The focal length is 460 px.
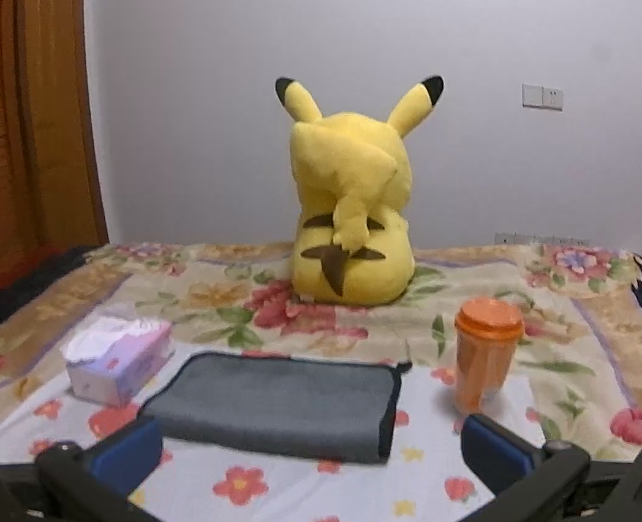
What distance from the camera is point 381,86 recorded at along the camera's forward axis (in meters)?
1.689

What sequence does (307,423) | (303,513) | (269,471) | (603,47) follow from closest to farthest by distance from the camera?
1. (303,513)
2. (269,471)
3. (307,423)
4. (603,47)

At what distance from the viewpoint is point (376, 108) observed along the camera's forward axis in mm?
1726

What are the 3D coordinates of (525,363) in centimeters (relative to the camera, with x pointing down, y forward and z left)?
(15.3, 64.2, -31.9)

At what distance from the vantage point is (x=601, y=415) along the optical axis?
508 mm

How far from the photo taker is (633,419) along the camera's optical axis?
0.494 m

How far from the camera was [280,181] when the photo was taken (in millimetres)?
1899

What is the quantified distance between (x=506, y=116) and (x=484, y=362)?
1449mm

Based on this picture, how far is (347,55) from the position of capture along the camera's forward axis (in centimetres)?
167.0

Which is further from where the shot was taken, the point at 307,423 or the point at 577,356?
the point at 577,356

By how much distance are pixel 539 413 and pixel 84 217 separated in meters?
2.026

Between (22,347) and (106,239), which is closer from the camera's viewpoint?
(22,347)

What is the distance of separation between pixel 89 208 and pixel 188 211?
1.625 feet

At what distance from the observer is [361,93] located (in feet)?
5.626

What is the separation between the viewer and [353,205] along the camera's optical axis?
78.3 cm

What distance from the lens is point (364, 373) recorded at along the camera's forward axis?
1.966 feet

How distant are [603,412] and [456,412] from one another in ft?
0.734

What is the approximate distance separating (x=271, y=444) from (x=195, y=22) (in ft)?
5.989

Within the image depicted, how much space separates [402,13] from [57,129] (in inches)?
59.94

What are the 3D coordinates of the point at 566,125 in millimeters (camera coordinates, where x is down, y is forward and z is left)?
(-571, 1579, -978)

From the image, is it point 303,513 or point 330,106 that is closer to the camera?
point 303,513

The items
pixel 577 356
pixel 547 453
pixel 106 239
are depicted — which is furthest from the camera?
pixel 106 239

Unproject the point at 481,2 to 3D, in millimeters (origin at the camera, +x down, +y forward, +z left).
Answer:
(-1031, 1490, -621)
